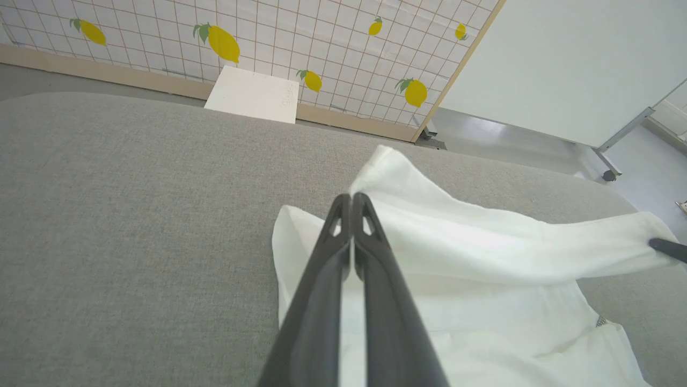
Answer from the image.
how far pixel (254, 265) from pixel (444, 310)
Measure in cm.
16.4
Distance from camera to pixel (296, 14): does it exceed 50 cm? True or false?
True.
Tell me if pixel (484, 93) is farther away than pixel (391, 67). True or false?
True.
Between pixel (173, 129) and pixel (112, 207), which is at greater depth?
pixel (173, 129)
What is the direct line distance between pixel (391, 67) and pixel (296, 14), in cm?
31.0
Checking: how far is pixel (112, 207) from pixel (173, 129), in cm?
10.7
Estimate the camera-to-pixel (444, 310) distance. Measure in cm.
22.1
